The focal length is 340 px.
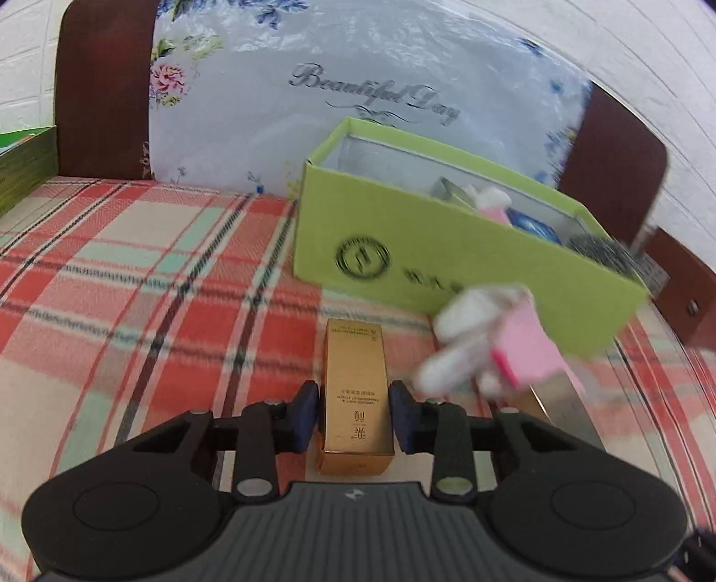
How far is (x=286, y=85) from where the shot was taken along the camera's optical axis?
28.9cm

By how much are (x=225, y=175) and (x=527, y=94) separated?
1.145ft

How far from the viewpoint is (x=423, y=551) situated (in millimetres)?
42

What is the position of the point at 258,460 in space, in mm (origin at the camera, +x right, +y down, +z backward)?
(-22, 38, -67)

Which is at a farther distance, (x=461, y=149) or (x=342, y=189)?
(x=461, y=149)

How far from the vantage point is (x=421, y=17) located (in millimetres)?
249

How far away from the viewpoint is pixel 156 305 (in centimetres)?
19.1

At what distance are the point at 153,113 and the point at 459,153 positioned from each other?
0.331m

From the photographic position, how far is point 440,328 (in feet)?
0.692

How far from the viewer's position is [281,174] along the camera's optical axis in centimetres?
35.1

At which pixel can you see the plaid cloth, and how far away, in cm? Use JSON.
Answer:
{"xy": [130, 280], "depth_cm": 20.1}

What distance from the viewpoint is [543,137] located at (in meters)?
0.325

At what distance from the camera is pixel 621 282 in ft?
0.650

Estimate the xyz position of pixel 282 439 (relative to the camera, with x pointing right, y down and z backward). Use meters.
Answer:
(-0.022, 0.043, -0.092)

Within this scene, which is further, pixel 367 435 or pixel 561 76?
pixel 561 76

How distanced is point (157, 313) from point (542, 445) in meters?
0.210

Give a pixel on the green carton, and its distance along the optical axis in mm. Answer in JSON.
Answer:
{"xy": [432, 252], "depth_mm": 213}

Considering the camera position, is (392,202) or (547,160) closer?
(392,202)

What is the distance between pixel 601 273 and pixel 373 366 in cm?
18.1
